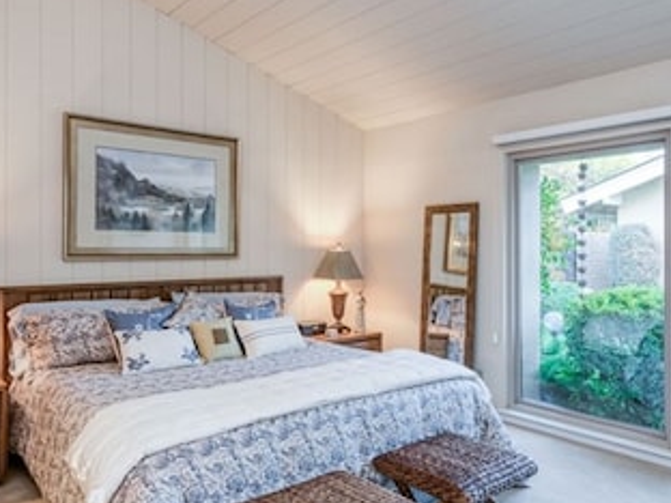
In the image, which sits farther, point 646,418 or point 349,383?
point 646,418

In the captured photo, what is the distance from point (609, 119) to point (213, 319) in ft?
9.47

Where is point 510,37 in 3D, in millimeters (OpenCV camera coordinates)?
(1095, -1331, 3640)

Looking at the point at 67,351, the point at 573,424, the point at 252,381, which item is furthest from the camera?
the point at 573,424

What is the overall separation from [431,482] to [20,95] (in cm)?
336

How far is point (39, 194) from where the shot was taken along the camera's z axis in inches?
155

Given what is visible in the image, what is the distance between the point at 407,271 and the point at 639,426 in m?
2.16

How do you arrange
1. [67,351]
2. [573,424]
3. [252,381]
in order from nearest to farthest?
1. [252,381]
2. [67,351]
3. [573,424]

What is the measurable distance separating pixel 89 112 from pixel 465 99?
2.74 meters

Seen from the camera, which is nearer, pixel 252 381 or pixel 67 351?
pixel 252 381

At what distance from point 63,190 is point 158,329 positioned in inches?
47.3

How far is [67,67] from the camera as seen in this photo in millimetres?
4008

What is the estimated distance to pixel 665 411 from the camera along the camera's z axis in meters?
3.67

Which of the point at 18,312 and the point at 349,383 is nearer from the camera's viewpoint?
the point at 349,383

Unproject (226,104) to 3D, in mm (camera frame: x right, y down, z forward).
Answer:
(-845, -1165, 4729)

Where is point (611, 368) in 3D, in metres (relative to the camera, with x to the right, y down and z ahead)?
(1.92, 0.81, 4.05)

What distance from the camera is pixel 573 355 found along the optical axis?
169 inches

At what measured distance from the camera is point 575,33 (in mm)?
3446

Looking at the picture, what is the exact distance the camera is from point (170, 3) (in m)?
4.22

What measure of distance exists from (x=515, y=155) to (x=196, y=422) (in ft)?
10.2

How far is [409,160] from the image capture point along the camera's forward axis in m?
5.21

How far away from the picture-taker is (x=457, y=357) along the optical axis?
4.71 metres

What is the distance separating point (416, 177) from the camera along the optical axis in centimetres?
515
